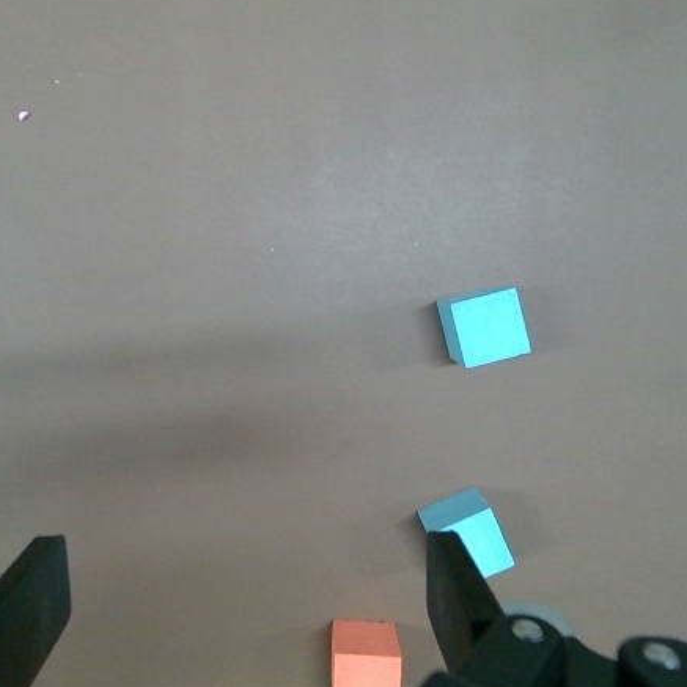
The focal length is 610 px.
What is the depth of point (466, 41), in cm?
56.5
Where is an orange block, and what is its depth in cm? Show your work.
Pixel: (365, 645)
Edge pixels: (332, 656), (400, 656)
Size in pixels = 400 - 332 = 68 px
True size ≈ 6.2 cm
Depth = focal length · true size / size in pixels = 610 · 6.2 / 68 = 55.6 cm
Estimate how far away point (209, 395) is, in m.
0.596
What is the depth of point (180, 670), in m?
0.618
